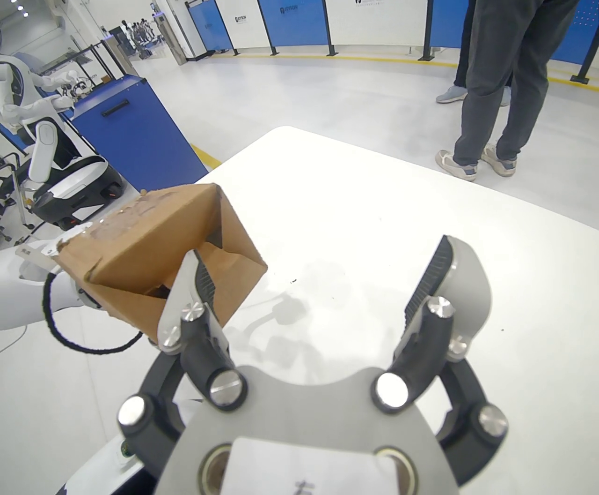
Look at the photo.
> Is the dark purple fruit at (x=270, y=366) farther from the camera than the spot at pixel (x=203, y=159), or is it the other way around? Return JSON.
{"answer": null}
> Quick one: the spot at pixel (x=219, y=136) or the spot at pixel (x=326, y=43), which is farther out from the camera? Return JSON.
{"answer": "spot at pixel (x=326, y=43)"}
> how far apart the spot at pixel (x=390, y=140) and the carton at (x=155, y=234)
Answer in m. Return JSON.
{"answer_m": 1.97}
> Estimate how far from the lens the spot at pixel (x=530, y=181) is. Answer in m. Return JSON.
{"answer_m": 1.24}
